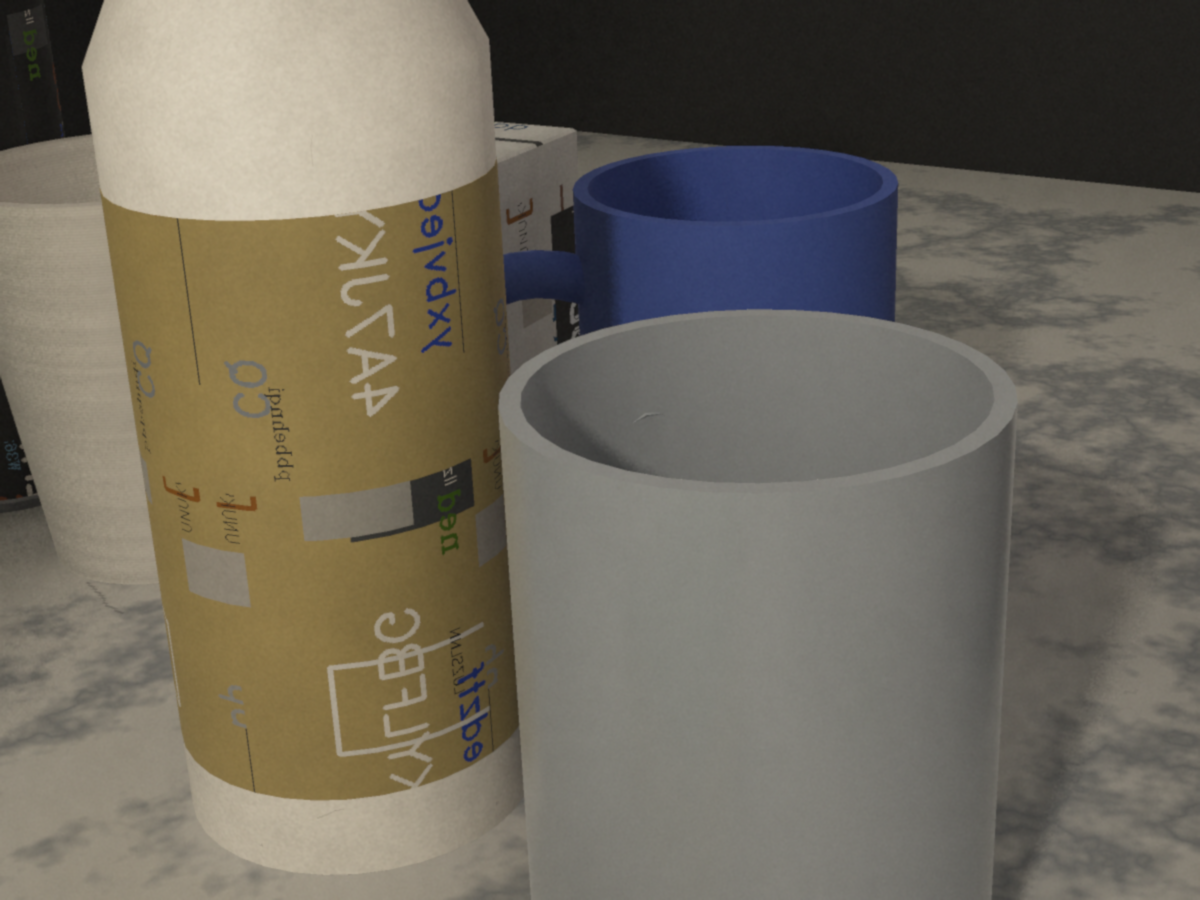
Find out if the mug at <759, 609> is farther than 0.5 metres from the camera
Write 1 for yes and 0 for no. 0
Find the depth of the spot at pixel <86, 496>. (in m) ~0.400 metres
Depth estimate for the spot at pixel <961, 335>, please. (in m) ~0.548 metres
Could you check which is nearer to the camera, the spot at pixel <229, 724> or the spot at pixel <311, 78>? The spot at pixel <311, 78>
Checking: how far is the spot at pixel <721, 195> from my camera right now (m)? ~0.396 metres
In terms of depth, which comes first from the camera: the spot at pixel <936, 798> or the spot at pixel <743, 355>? The spot at pixel <936, 798>
